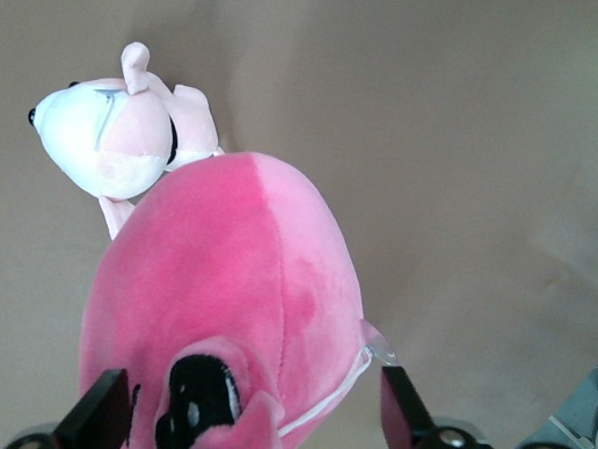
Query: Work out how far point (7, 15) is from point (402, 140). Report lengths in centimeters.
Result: 46.0 centimeters
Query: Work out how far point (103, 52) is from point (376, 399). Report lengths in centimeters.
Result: 60.9 centimeters
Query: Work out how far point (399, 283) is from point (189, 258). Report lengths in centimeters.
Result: 49.9 centimeters
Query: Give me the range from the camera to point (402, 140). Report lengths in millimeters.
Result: 549 millimeters
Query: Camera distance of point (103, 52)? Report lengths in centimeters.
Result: 47.9 centimeters
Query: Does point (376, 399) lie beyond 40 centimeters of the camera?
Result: yes
